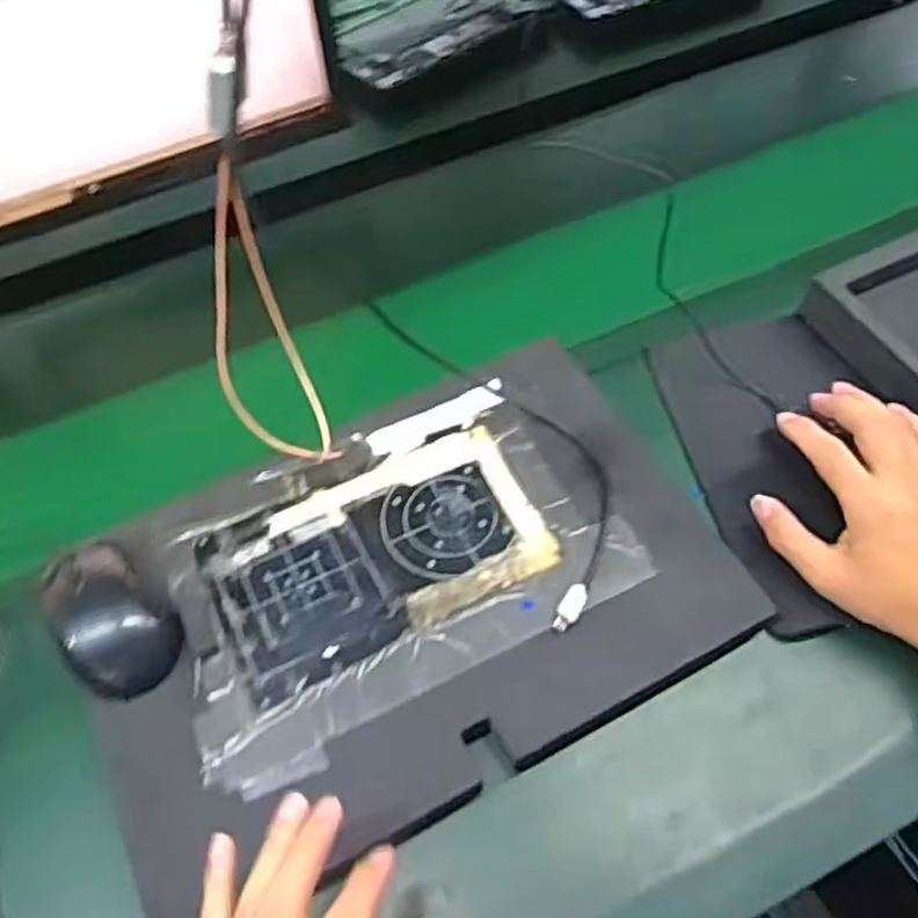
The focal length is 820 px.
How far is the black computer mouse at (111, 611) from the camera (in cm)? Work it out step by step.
Edges: (55, 561), (159, 683)
Actual span ≈ 9.7 cm
Apparent span = √((159 - 55)² + (683 - 561)²) = 160 px
Distance from the camera = focal length × actual span / apparent span = 820 × 9.7 / 160 = 49.7 cm
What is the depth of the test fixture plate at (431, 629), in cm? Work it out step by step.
Edges: (197, 746), (595, 529)
Actual span ≈ 28.8 cm
Apparent span = √((595 - 197)² + (746 - 529)²) = 453 px
Distance from the camera = focal length × actual span / apparent span = 820 × 28.8 / 453 = 52.1 cm
